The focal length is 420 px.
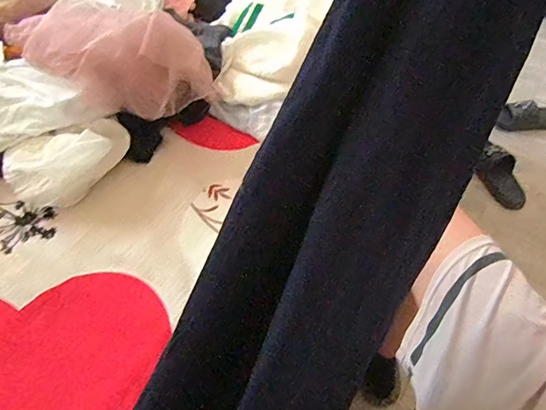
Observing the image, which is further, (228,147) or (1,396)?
(228,147)

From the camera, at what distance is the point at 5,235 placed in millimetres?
637

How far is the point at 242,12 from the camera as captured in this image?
0.901m

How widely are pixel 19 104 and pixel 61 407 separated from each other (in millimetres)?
446

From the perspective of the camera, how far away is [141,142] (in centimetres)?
72.6

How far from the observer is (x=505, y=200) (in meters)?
1.248

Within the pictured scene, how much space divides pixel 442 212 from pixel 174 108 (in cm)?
43.7

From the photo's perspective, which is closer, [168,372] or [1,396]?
[168,372]

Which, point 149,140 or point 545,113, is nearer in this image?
point 149,140

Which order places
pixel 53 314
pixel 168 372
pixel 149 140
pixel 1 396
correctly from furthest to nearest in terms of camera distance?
1. pixel 149 140
2. pixel 53 314
3. pixel 1 396
4. pixel 168 372

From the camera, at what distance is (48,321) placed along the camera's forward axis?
55.5cm

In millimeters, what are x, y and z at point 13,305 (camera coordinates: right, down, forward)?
(-329, 127, 568)

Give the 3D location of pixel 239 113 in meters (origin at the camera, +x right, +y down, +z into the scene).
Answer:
(-0.060, -0.167, 0.775)

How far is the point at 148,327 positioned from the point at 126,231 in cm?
16.0

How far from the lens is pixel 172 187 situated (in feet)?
2.297

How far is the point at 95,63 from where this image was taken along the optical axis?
2.110 feet

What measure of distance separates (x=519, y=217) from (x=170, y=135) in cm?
107.0

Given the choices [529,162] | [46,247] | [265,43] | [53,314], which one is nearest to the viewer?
[53,314]

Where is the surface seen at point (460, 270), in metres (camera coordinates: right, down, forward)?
(0.249, 0.086, 0.546)

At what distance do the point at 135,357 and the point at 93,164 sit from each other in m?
0.301

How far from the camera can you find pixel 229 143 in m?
0.754

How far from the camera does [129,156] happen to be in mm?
716

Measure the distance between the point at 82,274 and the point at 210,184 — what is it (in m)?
0.225
